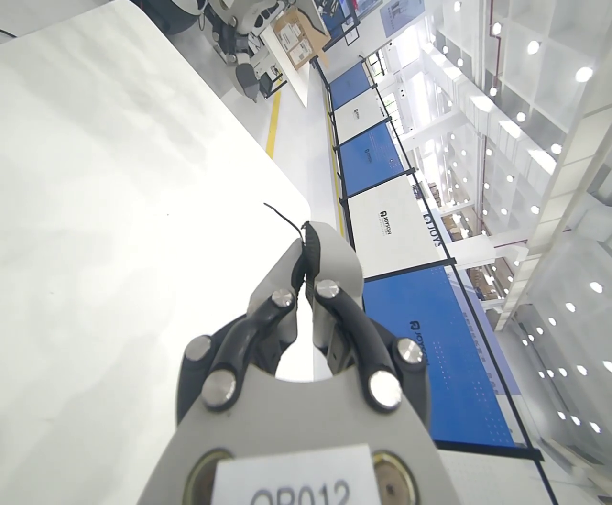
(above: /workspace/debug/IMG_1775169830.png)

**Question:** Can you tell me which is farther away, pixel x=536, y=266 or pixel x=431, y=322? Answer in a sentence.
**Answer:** Between pixel x=536, y=266 and pixel x=431, y=322, the more distant from the lens is pixel x=536, y=266.

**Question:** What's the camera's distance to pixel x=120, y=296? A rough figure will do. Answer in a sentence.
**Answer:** Along the camera's viewing axis, pixel x=120, y=296 is 0.2 m out.

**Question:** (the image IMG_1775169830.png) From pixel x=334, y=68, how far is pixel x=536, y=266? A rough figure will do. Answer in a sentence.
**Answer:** The real-world distance between pixel x=334, y=68 and pixel x=536, y=266 is approximately 5.3 m.

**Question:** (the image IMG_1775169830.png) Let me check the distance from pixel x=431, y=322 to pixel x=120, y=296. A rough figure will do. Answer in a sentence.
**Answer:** The real-world distance between pixel x=431, y=322 and pixel x=120, y=296 is approximately 1.8 m.

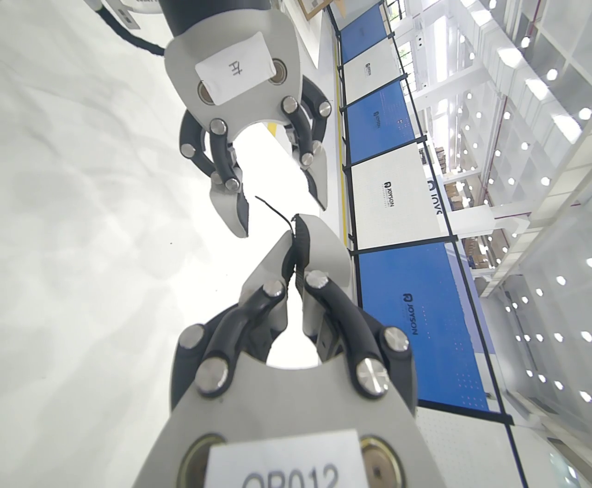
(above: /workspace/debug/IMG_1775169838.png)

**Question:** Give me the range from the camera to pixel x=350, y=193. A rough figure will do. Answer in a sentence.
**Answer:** The distance between the lens and pixel x=350, y=193 is 2.4 m.

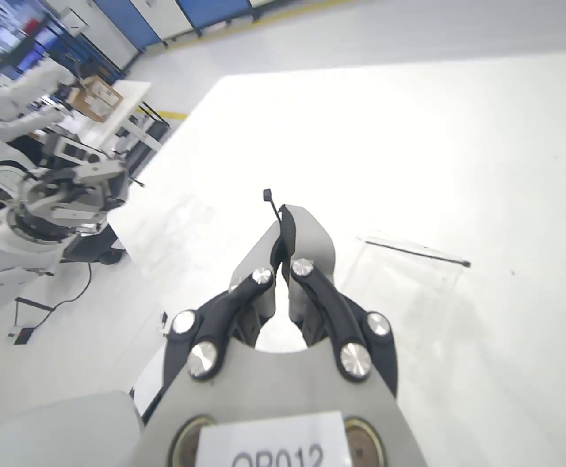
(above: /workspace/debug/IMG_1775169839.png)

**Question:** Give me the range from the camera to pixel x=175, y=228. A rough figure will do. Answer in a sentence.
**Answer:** Relative to the camera, pixel x=175, y=228 sits at a depth of 0.4 m.

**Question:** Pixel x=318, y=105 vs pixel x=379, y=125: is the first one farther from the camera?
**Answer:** yes

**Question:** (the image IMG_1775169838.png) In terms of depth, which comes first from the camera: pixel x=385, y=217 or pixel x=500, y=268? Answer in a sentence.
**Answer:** Of pixel x=385, y=217 and pixel x=500, y=268, the shallower in depth is pixel x=385, y=217.

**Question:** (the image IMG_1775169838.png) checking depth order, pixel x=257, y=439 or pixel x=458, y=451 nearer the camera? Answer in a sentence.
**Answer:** Of pixel x=458, y=451 and pixel x=257, y=439, the one nearer the lens is pixel x=257, y=439.

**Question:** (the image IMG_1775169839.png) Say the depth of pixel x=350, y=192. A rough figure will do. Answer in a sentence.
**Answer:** The z-distance from the camera to pixel x=350, y=192 is 0.3 m.

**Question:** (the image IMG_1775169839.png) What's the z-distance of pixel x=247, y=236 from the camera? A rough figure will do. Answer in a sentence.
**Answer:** Pixel x=247, y=236 is at a depth of 0.3 m.

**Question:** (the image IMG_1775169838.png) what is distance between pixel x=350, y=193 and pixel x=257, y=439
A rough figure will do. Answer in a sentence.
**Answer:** Going straight from pixel x=350, y=193 to pixel x=257, y=439 covers 2.4 m.

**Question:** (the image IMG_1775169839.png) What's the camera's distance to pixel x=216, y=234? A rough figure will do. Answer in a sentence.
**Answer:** The distance between the lens and pixel x=216, y=234 is 0.4 m.

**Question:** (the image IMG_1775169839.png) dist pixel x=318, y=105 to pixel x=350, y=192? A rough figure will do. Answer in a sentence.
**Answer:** As the crow flies, pixel x=318, y=105 to pixel x=350, y=192 is 0.2 m.

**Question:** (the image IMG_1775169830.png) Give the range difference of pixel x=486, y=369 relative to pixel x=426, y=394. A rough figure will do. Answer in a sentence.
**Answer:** The range offset of pixel x=486, y=369 beyond pixel x=426, y=394 is 1.3 m.

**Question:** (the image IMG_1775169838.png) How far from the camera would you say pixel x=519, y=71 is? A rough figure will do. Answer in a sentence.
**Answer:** The scene depth at pixel x=519, y=71 is 2.9 m.

